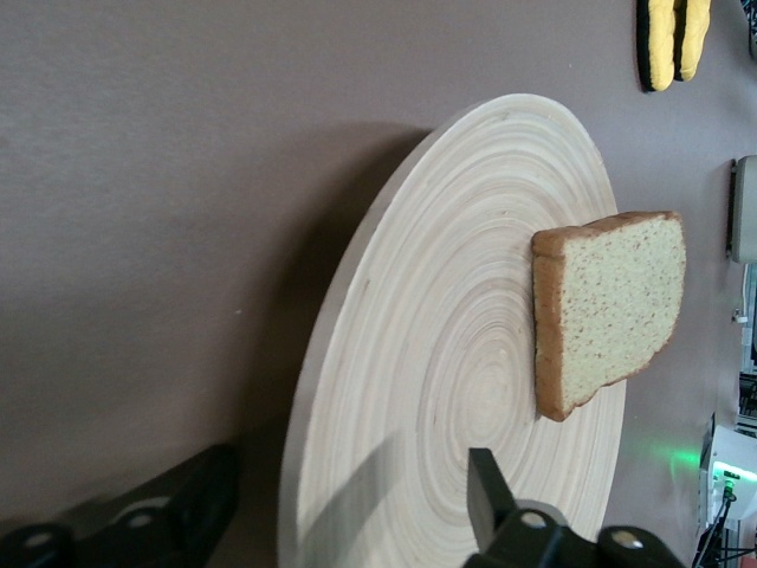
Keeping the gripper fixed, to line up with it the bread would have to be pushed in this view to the left.
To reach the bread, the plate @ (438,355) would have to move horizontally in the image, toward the right.
